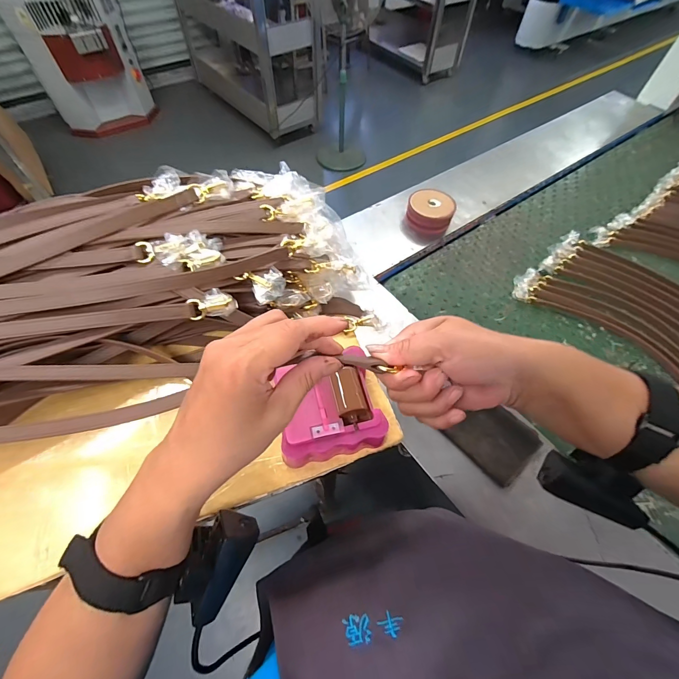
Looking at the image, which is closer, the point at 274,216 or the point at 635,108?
the point at 274,216

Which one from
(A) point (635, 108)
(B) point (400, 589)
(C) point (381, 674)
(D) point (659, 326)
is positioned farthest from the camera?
(A) point (635, 108)

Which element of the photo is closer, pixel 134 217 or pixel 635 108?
pixel 134 217

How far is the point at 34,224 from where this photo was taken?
349mm

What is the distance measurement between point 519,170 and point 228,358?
1197mm

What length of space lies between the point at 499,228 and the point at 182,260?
858mm

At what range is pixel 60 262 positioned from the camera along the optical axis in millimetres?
331

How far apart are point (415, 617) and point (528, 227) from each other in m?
0.984

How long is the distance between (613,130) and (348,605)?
1.670 metres

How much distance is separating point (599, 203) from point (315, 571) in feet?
3.945

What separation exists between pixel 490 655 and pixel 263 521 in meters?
1.139

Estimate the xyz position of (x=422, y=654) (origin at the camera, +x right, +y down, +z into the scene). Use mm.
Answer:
(48, 184, 190)

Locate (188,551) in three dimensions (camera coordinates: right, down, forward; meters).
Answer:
(-0.104, 0.146, 0.224)

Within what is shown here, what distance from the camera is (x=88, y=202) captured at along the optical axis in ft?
1.250

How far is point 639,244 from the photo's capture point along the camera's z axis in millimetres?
854

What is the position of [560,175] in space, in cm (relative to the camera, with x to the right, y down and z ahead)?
(70.7, -52.3, 103.6)

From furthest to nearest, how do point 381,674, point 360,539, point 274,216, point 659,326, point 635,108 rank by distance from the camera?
point 635,108
point 659,326
point 274,216
point 360,539
point 381,674

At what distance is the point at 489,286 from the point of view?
79.4 centimetres

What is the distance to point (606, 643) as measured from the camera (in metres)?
0.171

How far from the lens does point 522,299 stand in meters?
0.755

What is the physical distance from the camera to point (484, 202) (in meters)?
0.932

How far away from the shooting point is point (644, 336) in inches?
27.70

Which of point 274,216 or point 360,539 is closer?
point 360,539
